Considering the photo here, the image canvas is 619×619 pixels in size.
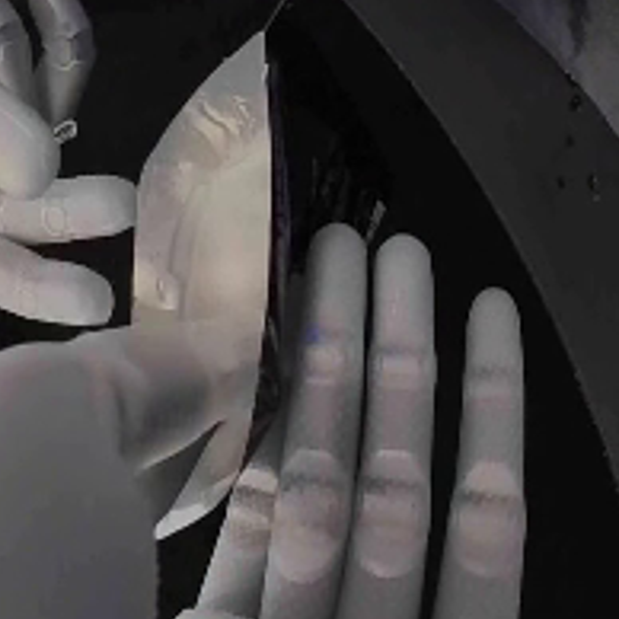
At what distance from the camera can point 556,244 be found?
23.6 cm

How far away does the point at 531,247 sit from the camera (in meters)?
0.252

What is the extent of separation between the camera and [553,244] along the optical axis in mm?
238

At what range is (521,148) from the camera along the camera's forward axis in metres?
0.240

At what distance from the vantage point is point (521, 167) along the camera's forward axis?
0.801 feet

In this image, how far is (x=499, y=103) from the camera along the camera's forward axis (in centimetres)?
24.4

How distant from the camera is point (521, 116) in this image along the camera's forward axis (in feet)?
0.763

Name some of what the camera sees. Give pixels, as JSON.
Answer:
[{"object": "packet", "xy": [215, 234]}]
